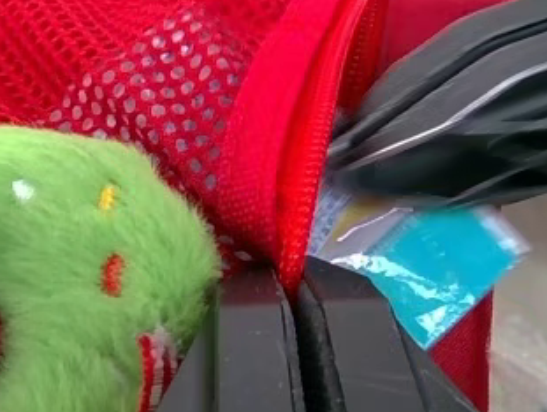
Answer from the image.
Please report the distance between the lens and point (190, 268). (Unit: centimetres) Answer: around 8.7cm
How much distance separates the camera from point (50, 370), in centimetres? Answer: around 7.2cm
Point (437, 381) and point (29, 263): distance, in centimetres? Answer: around 4.6cm
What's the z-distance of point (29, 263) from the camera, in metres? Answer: around 0.078m
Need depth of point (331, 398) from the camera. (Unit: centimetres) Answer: around 6.6cm
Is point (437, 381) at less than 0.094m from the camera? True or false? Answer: true
